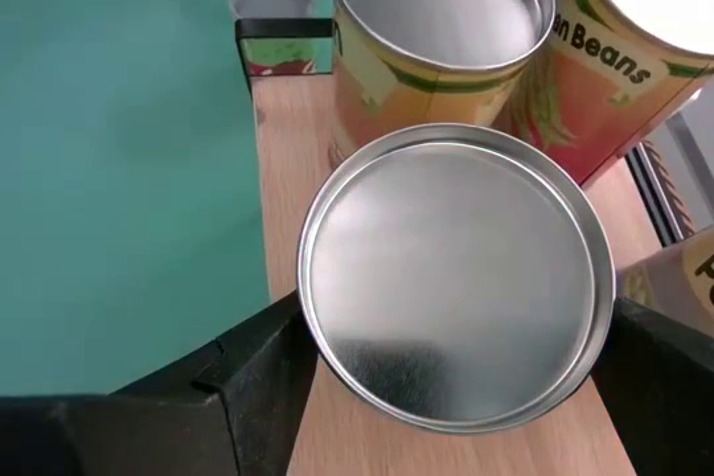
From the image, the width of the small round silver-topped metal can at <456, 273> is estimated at seven centimetres.
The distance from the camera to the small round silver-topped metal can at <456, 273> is ten centimetres.
